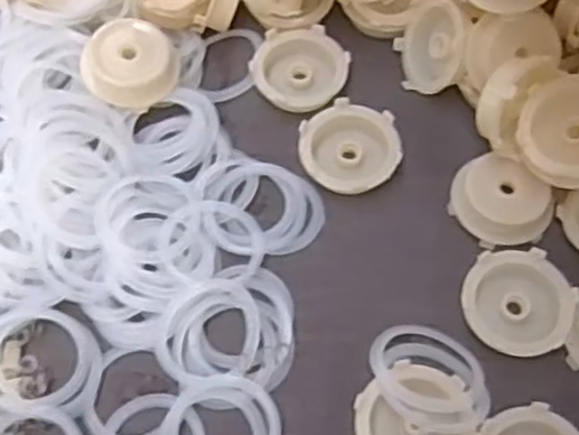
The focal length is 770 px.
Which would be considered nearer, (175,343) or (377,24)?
(175,343)

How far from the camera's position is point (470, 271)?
1.259ft

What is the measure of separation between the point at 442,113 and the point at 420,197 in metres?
0.055

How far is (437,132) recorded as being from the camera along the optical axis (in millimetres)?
433

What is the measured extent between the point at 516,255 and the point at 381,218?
0.245 ft

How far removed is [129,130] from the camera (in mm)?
437

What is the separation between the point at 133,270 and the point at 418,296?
0.146 meters

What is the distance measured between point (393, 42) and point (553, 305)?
0.185 metres

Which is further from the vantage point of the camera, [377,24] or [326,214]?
[377,24]

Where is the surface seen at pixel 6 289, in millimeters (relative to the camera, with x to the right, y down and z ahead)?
(-142, 36, 393)

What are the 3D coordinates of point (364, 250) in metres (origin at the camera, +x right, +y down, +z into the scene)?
(0.040, 0.018, 0.408)

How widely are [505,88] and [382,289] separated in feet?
0.391

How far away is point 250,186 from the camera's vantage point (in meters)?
0.422

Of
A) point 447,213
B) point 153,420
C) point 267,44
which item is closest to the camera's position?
point 153,420

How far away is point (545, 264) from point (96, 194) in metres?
0.232

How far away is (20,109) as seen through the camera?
0.417m

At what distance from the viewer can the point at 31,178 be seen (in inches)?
15.38

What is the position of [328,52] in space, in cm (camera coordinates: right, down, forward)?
(2.3, -9.7, 44.9)

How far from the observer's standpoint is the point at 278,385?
37.0 cm

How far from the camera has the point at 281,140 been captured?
1.423 ft

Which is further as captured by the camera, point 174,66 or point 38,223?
point 174,66

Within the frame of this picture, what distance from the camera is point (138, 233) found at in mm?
404

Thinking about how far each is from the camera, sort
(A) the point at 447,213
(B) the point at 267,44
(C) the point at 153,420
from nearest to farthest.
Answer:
(C) the point at 153,420, (A) the point at 447,213, (B) the point at 267,44
